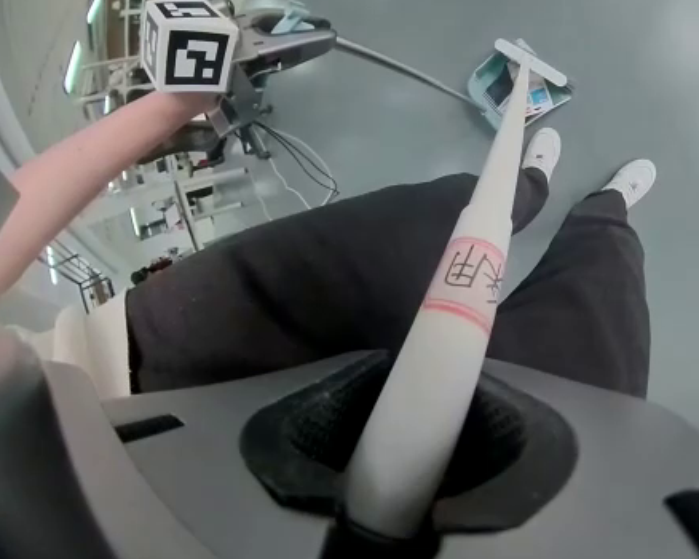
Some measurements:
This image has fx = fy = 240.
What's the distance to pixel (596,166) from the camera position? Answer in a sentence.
The distance from the camera to pixel (596,166) is 41.4 centimetres.

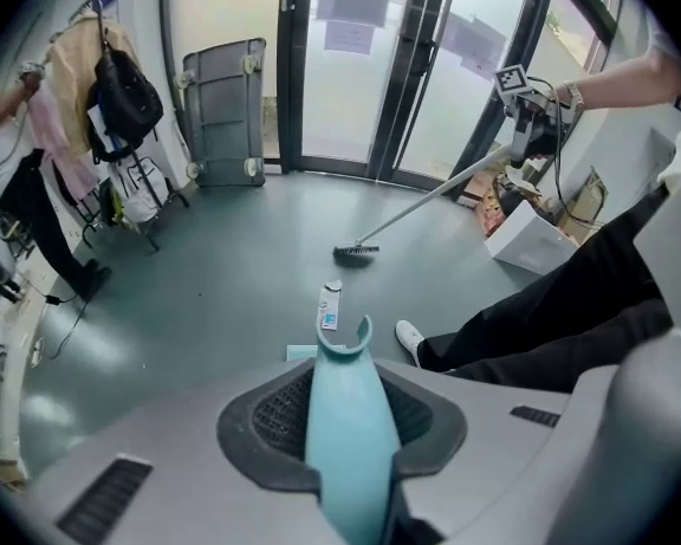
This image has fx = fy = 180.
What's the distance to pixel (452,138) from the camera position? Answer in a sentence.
The distance from the camera to pixel (452,138) is 123.7 centimetres.

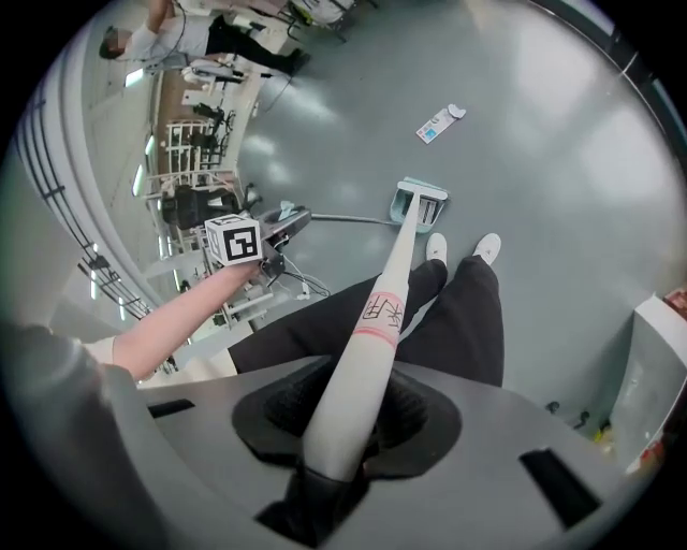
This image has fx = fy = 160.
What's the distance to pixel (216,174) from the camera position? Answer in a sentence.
The distance from the camera to pixel (216,174) is 254.0 centimetres.

